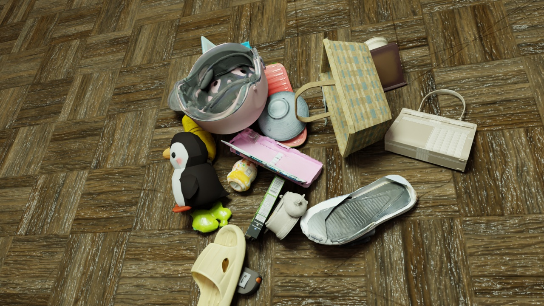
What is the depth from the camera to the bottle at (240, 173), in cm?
98.4
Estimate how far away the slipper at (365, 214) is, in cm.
84.7
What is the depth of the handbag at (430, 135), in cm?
90.4
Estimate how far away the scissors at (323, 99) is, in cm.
104.5
